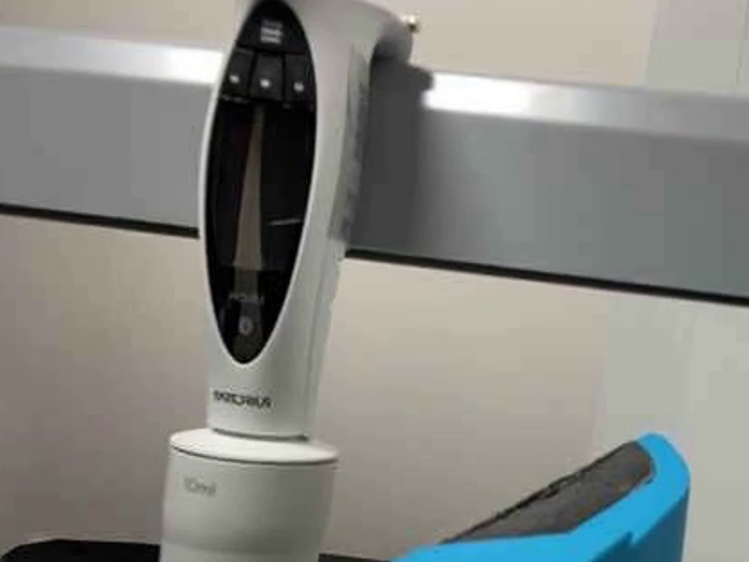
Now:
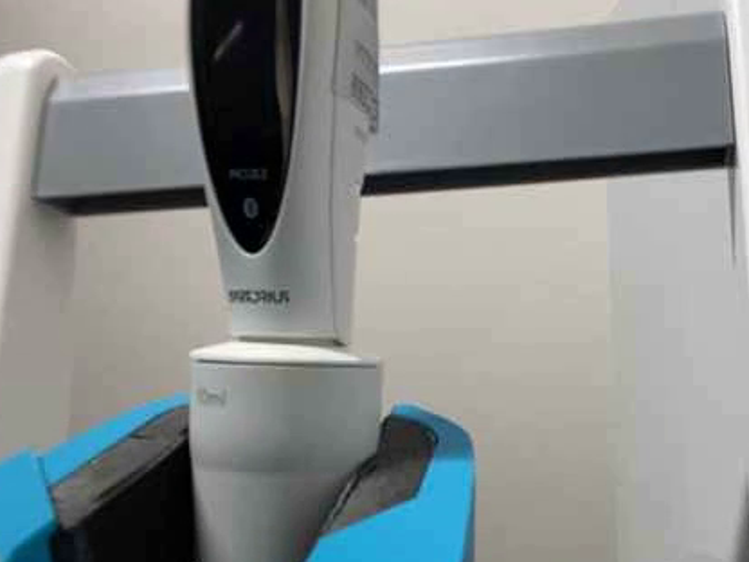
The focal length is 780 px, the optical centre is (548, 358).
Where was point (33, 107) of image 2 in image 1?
out of view
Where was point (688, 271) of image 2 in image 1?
[709, 339]
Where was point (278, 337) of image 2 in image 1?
moved
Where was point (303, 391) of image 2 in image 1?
moved
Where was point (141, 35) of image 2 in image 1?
out of view
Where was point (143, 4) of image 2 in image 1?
out of view
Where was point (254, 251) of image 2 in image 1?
moved
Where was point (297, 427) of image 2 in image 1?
moved
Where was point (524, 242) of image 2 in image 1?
hidden
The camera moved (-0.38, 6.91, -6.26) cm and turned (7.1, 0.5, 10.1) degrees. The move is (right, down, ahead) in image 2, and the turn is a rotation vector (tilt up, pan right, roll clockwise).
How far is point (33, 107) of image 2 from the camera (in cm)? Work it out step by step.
In image 1: out of view, so can't triangulate
Estimated depth ~ 29.0 cm
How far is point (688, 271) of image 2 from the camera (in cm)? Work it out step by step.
In image 1: (709, 339)
Lens distortion: small
With the camera's turn undone = (709, 339) rotated by (-7.1, -0.5, -10.1) degrees = (705, 408)
Parallax in y = 408 - 271 = 137 px
Pixels from centre = 408 - 358 = 50 px
Depth = (focal length * move down - pixels from centre * move ahead) / parallax = (780 * 6.91 - 50 * (-6.26)) / 137 = (5389.8 - (-313)) / 137 = 5702.8 / 137 = 41.6 cm
